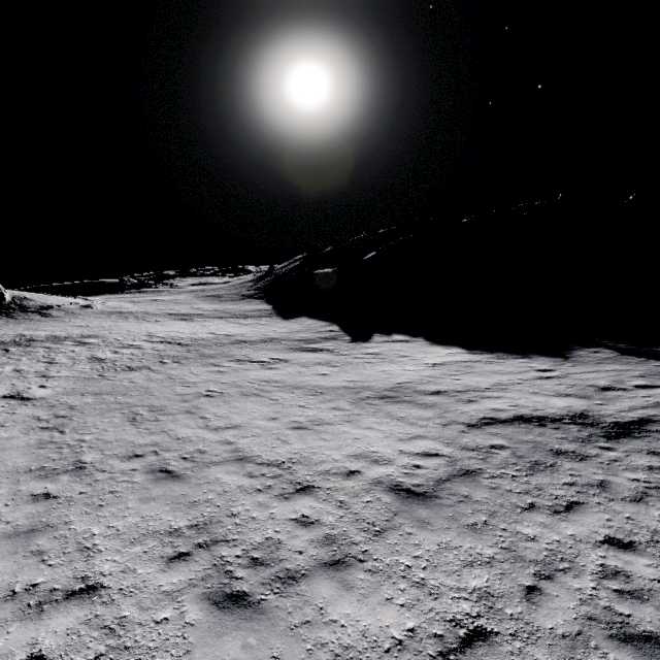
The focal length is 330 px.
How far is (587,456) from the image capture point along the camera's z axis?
28.7 ft

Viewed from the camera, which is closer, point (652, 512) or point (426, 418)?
point (652, 512)

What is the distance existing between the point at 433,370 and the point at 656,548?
35.2 feet

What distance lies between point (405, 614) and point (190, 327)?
97.3 feet

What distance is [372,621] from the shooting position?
4.78 m

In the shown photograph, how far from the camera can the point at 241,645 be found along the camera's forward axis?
4.45 metres

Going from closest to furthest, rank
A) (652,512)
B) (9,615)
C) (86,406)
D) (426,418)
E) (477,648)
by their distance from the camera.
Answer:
(477,648) → (9,615) → (652,512) → (426,418) → (86,406)

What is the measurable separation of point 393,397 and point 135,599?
10.1 metres

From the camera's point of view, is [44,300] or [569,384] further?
[44,300]

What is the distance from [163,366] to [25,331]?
59.9 feet

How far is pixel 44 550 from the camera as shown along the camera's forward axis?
19.4ft

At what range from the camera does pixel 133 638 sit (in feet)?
14.8

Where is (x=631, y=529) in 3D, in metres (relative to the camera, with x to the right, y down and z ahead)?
(5.86, 3.87, 6.41)

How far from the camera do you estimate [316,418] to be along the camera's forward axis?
11.6 m

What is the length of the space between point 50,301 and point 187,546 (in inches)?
1832

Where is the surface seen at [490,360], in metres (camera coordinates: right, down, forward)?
(8.37, 1.59, 17.23)

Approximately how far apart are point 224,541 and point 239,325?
2748cm

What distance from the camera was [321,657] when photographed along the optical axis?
4316 millimetres

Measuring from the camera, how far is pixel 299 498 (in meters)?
7.40

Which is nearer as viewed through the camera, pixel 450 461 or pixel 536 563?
pixel 536 563

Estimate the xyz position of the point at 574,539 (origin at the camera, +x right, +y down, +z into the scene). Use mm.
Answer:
(4601, 3942, 6199)

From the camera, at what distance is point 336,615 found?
4859 millimetres

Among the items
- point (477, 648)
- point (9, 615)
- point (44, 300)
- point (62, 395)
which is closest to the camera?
point (477, 648)
